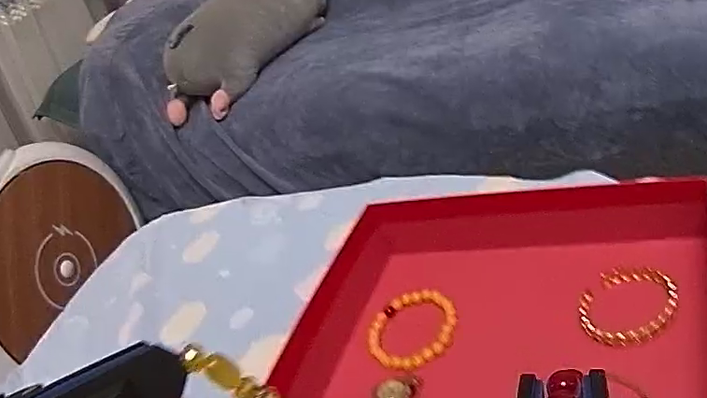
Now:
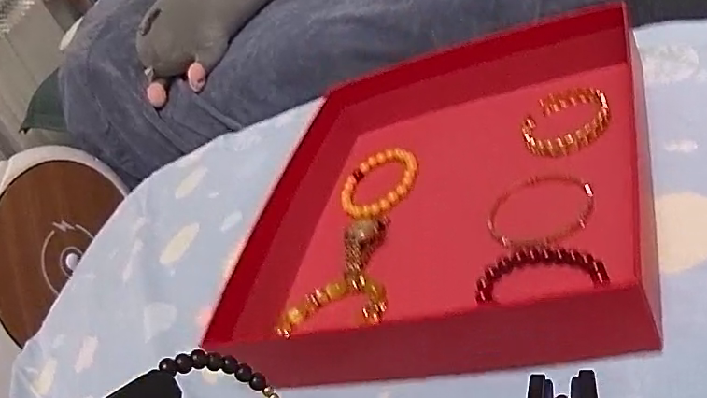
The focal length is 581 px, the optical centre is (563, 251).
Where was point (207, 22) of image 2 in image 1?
[239, 49]
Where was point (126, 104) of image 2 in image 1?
[144, 116]
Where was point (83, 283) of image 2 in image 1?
[76, 328]
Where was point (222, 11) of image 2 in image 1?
[256, 40]
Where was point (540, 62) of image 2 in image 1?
[605, 222]
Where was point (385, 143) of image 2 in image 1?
[422, 278]
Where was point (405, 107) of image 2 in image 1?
[448, 239]
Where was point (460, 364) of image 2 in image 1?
out of view
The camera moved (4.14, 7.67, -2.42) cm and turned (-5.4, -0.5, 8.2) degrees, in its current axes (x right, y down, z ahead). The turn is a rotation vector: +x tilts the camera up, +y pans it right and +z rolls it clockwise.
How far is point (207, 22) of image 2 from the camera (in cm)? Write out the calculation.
Match in image 1: (239, 49)
Lens distortion: too large to triangulate
Estimated depth ≈ 98.4 cm
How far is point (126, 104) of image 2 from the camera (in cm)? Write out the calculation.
Match in image 1: (144, 116)
Lens distortion: too large to triangulate
Estimated depth ≈ 97.6 cm
